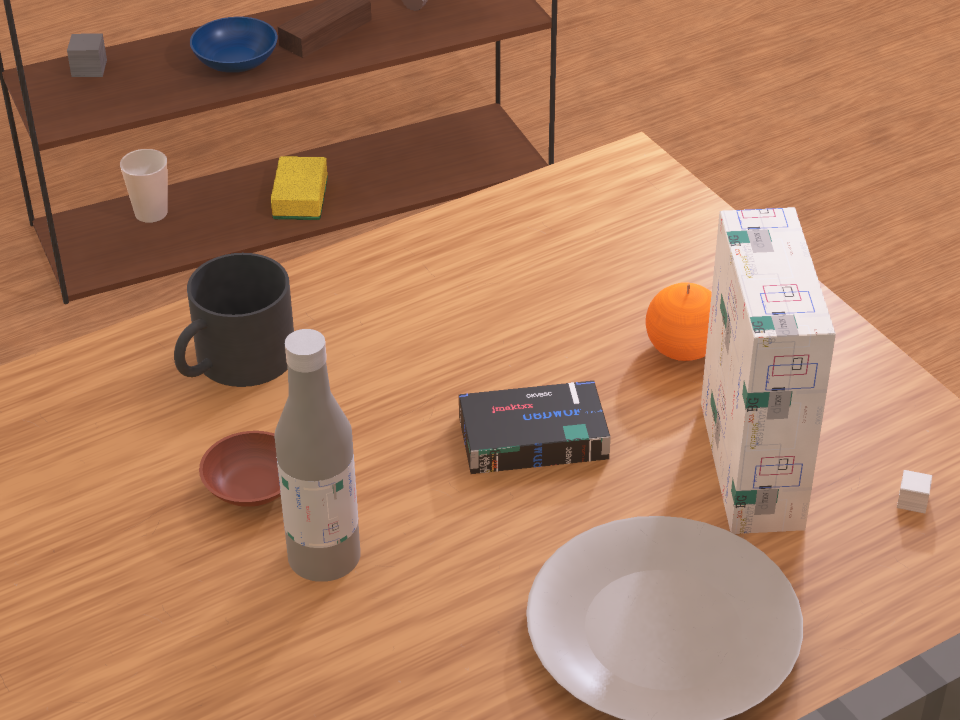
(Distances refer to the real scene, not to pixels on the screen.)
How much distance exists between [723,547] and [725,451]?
3.36 inches

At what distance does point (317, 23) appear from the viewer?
273.0 centimetres

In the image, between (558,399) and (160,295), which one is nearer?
(558,399)

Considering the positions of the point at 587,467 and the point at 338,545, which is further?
the point at 587,467

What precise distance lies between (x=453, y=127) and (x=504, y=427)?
150.4 centimetres

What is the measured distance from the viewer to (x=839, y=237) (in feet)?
9.339

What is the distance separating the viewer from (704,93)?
3.145 m

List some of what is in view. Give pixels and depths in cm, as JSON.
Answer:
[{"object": "bottle", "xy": [316, 467], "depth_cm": 143.8}, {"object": "mug", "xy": [241, 336], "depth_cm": 166.2}]

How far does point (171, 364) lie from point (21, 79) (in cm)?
90.7

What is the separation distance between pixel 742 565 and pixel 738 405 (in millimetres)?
131

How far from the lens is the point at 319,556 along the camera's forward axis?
4.933ft

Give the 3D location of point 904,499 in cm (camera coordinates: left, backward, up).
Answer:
(-35.5, -157.2, -11.7)

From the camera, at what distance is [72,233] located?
285.0 centimetres

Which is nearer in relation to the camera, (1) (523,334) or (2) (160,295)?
(1) (523,334)

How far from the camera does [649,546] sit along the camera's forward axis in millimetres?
1535

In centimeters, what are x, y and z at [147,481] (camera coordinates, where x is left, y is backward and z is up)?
(28.5, -161.1, -10.4)

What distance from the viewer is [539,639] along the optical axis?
1.453m

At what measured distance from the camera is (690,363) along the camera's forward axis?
5.647ft
